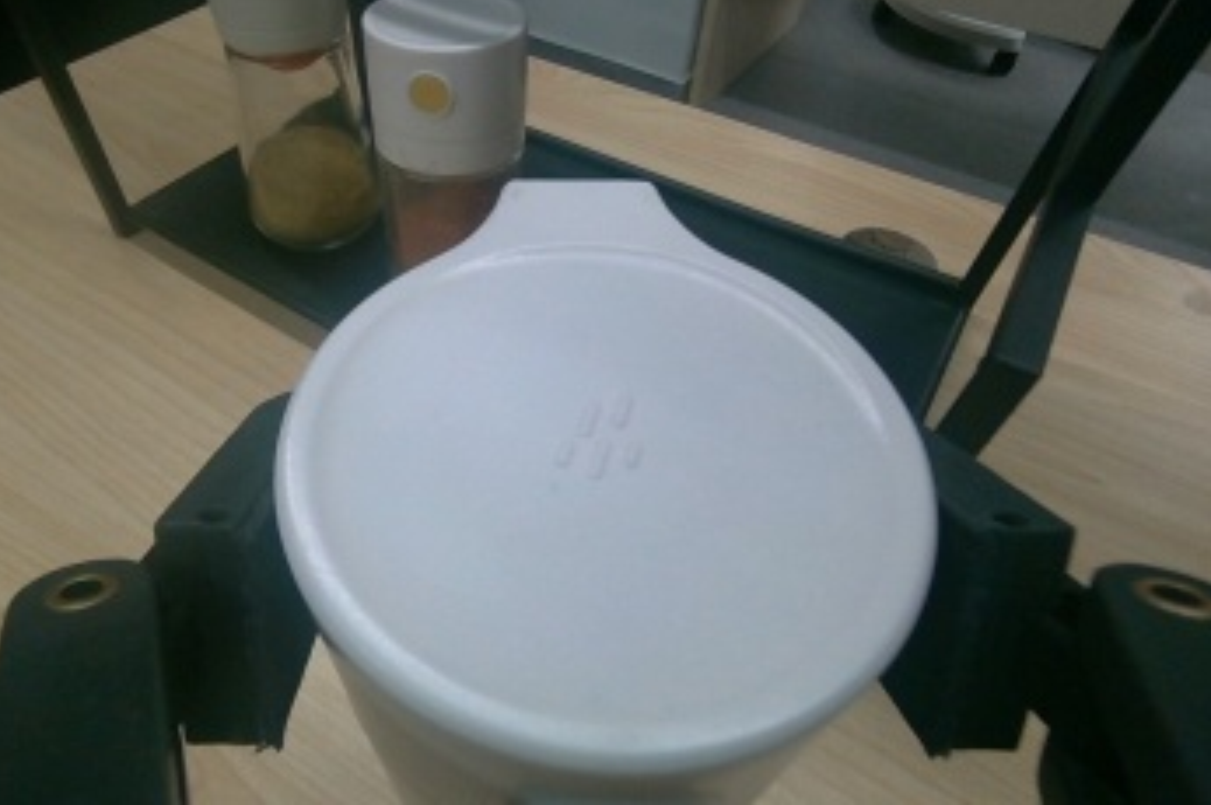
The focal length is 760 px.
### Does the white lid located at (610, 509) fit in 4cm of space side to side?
no

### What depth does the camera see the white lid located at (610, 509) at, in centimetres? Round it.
roughly 7cm

